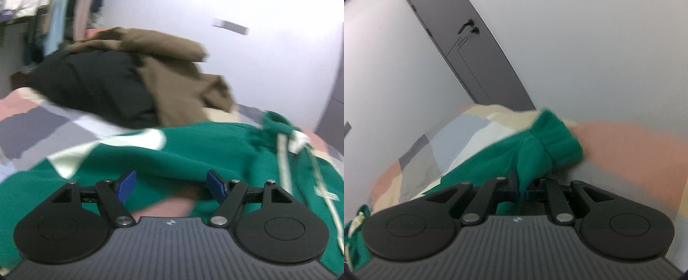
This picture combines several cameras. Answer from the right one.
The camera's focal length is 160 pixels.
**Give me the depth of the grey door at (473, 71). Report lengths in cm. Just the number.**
126.0

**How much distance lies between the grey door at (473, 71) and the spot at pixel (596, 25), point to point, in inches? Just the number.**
43.0

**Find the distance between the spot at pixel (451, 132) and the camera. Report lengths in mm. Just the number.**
470

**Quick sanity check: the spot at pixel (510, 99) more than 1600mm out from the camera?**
no

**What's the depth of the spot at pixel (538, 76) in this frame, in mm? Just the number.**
797

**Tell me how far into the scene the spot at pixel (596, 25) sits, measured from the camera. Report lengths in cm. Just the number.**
39.6

